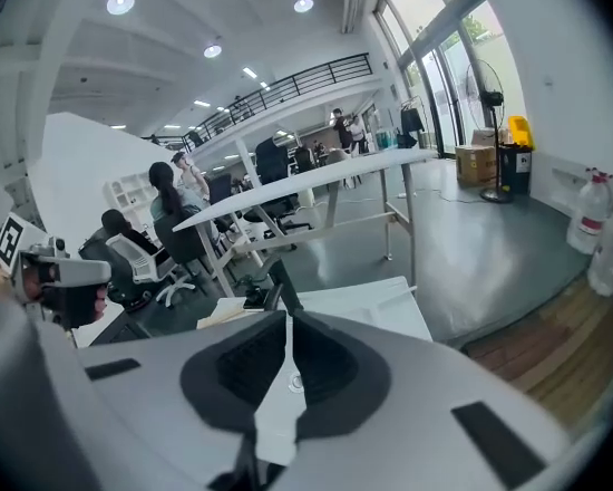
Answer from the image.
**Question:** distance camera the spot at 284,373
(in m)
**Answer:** 0.314

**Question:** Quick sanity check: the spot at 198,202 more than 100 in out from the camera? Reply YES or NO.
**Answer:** NO

